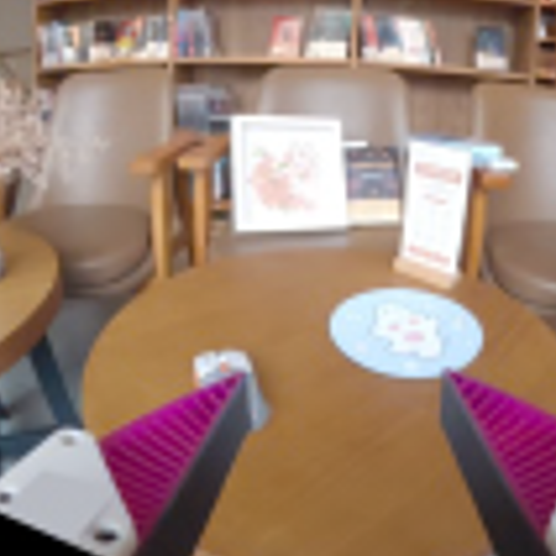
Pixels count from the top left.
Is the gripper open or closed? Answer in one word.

Open

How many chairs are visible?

Three

What depth does the camera see pixel (186, 107) at? No need to be exact.

Around 2.1 m.

Let me know the depth of the pale blue round mat located at (406, 333). No need to be exact.

Somewhere near 0.6 m.

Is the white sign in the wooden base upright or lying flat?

Upright

